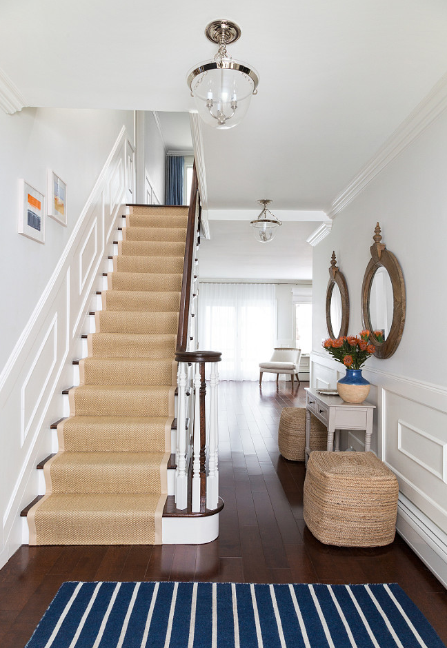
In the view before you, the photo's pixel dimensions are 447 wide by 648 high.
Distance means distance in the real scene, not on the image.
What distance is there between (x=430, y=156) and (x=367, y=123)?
1.39 feet

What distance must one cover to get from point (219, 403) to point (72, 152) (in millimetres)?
4755

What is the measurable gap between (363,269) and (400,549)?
6.73 feet

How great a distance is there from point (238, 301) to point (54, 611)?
9.28 m

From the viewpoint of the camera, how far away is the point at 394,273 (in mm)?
2891

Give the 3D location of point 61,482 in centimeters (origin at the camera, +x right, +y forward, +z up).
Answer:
(-97, 270, -94)

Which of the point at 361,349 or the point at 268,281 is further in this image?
the point at 268,281

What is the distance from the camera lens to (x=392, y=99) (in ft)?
7.68

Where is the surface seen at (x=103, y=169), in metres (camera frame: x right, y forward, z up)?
(-1.14, 4.33, 1.48)

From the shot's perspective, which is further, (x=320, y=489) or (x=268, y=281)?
(x=268, y=281)

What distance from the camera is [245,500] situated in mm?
3215

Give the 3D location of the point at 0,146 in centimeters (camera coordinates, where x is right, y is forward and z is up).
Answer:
(-111, 225, 88)

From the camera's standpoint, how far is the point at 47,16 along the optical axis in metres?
1.68

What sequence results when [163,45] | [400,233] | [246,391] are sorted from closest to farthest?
[163,45], [400,233], [246,391]

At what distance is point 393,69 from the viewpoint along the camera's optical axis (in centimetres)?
204

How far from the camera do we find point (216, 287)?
10935mm

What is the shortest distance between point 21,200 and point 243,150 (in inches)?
58.2

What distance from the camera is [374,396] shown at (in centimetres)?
333

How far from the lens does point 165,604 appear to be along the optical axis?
6.42 ft

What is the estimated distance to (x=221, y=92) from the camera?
1.60 meters

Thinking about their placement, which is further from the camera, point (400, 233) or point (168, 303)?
point (168, 303)

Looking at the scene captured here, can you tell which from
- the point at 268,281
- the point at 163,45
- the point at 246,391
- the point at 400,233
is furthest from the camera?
the point at 268,281

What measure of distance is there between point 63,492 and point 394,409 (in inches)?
83.6
